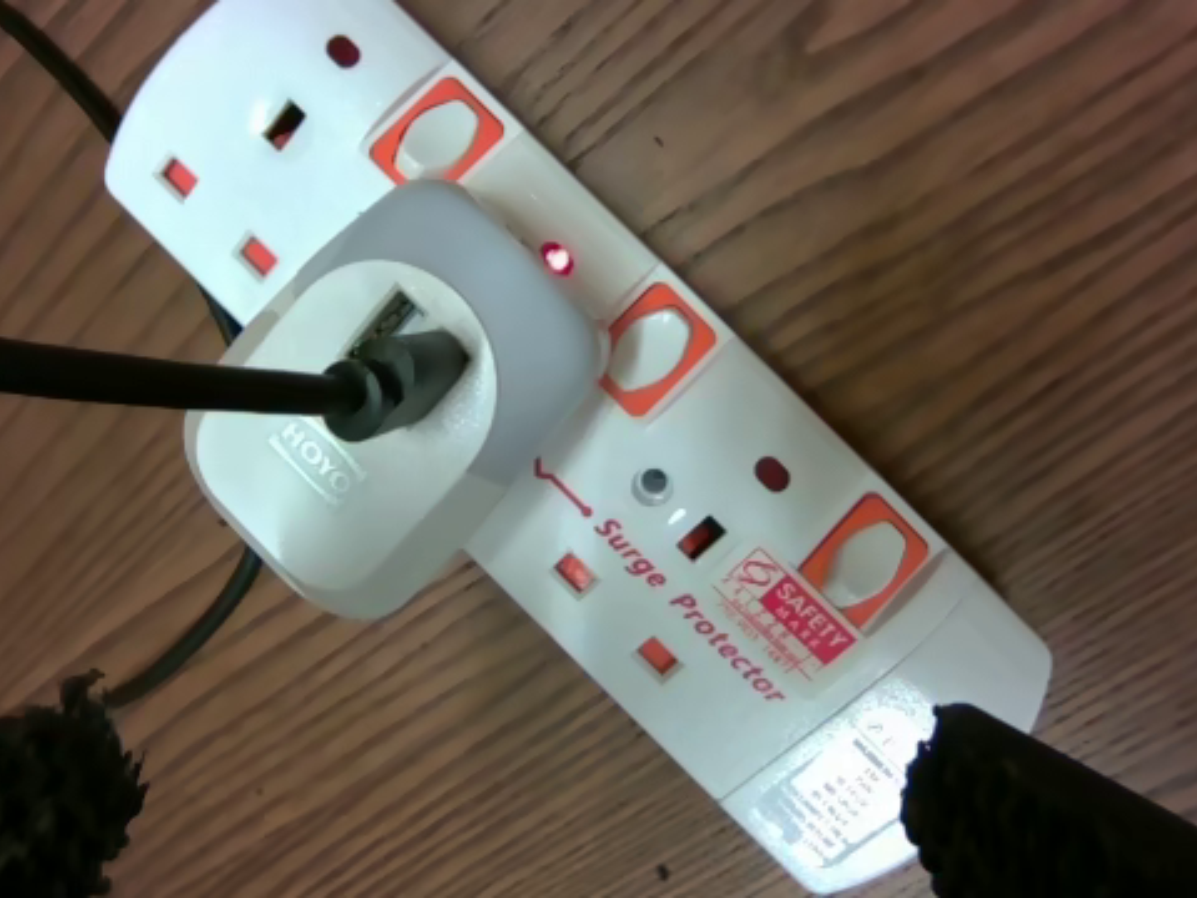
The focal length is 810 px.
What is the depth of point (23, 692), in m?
0.217
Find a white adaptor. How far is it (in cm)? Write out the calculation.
Position in the image: (652, 495)
Opposite edges: (385, 612), (695, 294)
Size in pixels = √((695 − 385)² + (612 − 294)²) = 444 px
Real size ≈ 7.7 cm
Depth = focal length × real size / size in pixels = 810 × 7.7 / 444 = 14.0 cm
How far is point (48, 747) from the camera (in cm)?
7.8
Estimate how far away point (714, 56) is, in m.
0.156
